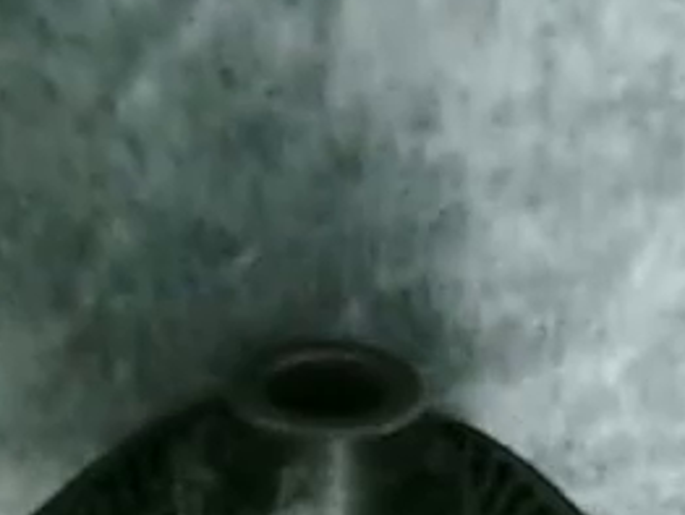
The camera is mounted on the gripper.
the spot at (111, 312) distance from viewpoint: 11.8 centimeters
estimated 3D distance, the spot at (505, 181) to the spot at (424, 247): 1.0 centimeters
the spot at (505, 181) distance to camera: 11.3 centimeters
